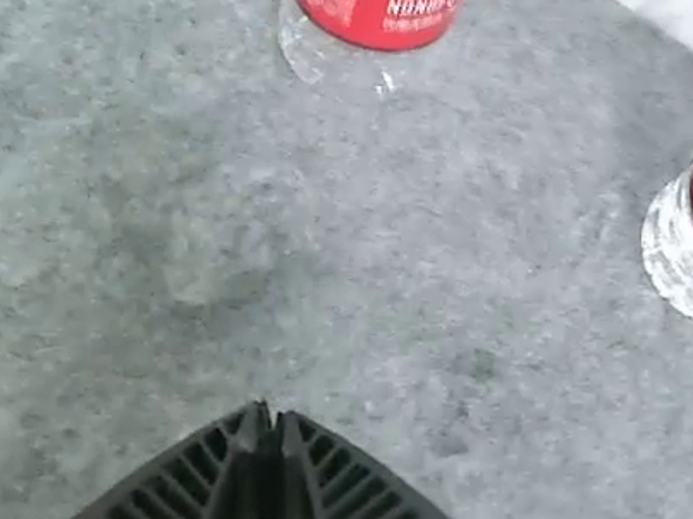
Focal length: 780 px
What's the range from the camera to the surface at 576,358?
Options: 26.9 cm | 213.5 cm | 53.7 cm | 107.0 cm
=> 26.9 cm
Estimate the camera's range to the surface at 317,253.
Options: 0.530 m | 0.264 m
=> 0.264 m
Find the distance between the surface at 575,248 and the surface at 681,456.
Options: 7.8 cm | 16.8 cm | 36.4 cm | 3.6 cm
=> 7.8 cm
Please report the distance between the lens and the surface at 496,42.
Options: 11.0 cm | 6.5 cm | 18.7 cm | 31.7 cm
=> 31.7 cm
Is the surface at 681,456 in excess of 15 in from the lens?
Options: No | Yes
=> No
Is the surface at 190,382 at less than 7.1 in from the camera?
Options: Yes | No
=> No
